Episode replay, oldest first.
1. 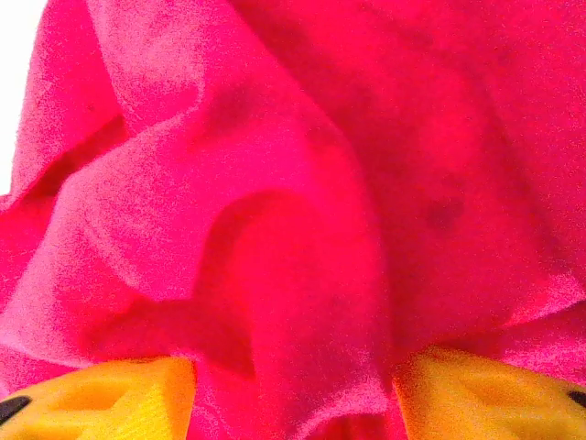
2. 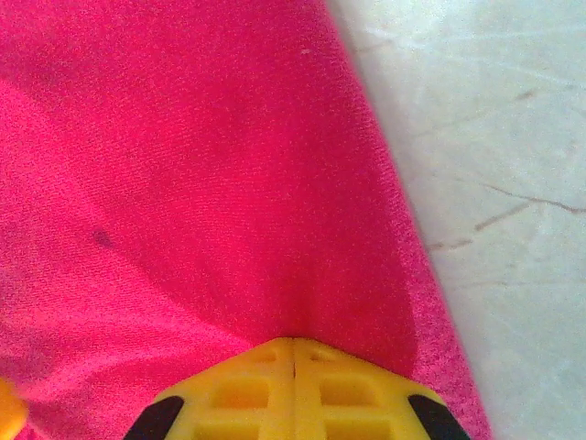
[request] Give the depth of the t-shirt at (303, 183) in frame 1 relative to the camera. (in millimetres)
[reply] ~73 millimeters
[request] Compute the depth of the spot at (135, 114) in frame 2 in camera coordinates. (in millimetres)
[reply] ~78 millimeters
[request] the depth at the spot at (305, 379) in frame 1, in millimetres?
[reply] ~76 millimeters
